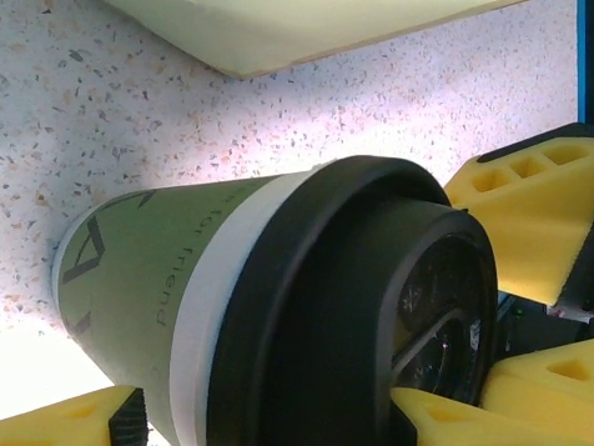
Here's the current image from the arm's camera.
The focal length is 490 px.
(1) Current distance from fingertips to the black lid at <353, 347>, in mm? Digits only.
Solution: 27
